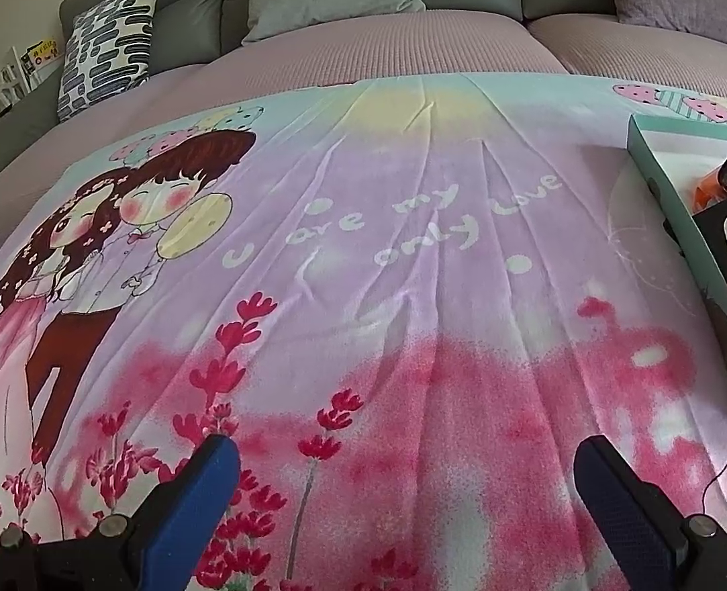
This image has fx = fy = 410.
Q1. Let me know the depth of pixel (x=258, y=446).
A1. Depth: 156 mm.

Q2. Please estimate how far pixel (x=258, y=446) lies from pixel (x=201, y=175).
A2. Straight line: 263 mm.

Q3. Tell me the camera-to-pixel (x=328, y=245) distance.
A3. I'd say 236 mm.

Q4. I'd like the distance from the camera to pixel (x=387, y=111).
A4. 347 mm from the camera.

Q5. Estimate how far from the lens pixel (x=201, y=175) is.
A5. I'd say 334 mm.

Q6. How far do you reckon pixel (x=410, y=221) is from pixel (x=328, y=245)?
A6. About 50 mm apart.

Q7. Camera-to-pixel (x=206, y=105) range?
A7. 539 mm, roughly.

